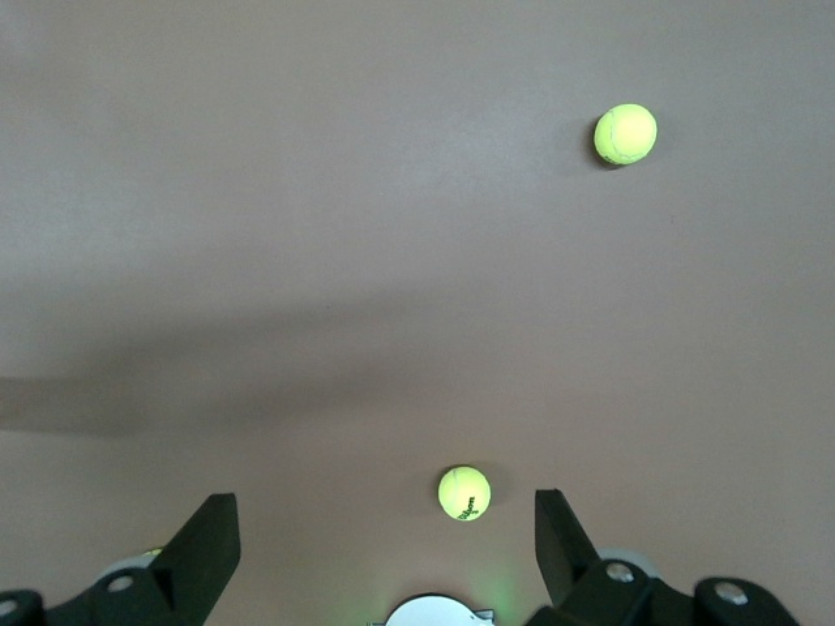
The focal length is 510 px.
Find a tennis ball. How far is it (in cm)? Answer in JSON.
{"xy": [624, 131], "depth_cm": 55.5}
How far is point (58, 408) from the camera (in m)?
0.675
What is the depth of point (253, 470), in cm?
69.1
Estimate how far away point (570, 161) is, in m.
0.611
